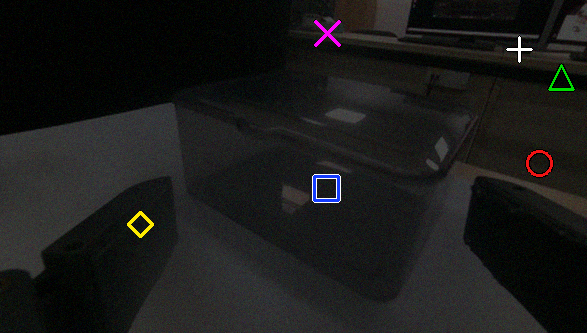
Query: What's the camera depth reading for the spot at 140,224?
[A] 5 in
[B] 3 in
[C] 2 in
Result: B
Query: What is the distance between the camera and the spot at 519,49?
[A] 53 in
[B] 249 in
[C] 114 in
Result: A
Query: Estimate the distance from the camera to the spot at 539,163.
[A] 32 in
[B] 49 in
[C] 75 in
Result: B
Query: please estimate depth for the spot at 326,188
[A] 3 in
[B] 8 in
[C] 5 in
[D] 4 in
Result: B
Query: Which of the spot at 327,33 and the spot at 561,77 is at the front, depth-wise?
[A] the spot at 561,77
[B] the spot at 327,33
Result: A
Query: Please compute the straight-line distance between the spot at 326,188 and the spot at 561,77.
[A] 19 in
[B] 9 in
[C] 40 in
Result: C
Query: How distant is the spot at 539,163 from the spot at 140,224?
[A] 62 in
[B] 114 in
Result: A
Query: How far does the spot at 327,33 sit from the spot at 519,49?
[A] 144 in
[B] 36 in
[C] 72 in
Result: B
